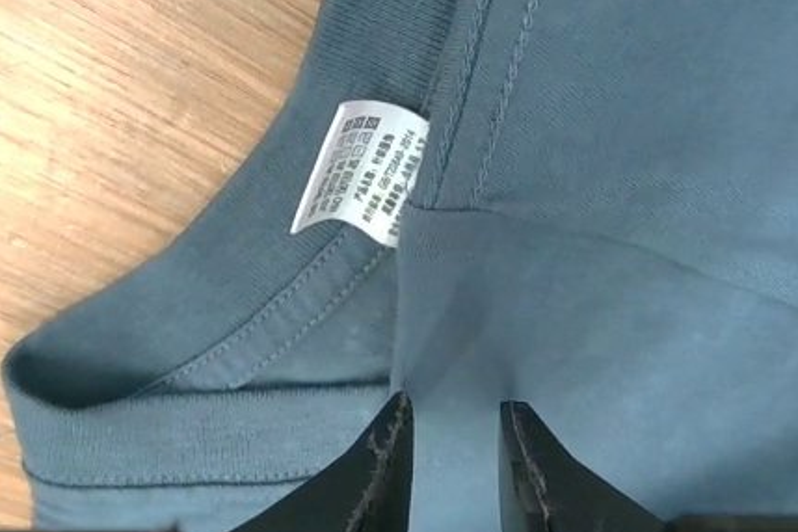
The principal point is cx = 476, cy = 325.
The camera defines the axes x right, y down, z forward. What's the position of the white label relative to it in metres?
(-0.020, -0.029, 0.129)
